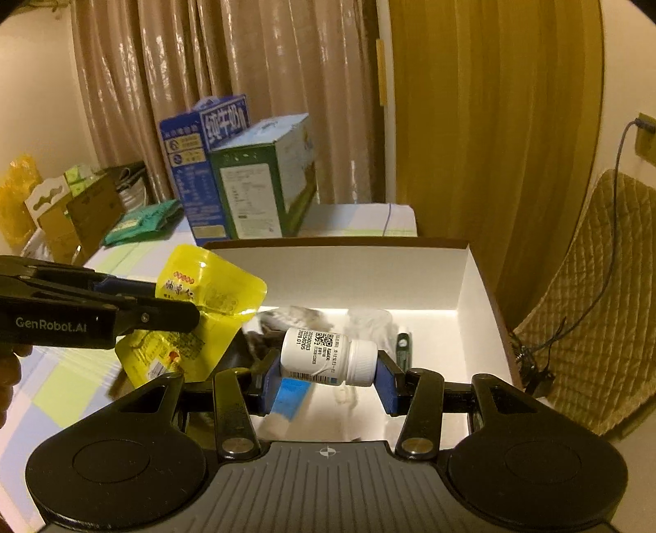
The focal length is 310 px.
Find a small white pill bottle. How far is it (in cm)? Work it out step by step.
Pixel: (310, 356)
Endpoints: (324, 383), (332, 333)
Size in the image = sqrt((332 - 324)**2 + (383 - 333)**2) = 51 px
Real size ~ 2.3 cm
Distance from the camera = focal length * real size / size in the image = 310 * 2.3 / 51 = 14.0 cm
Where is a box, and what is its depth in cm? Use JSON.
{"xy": [192, 134], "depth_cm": 44.6}
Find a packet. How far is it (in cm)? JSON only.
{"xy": [226, 294], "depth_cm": 18.4}
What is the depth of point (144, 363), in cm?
16.9
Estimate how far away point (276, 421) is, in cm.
28.4
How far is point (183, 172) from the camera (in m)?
0.50
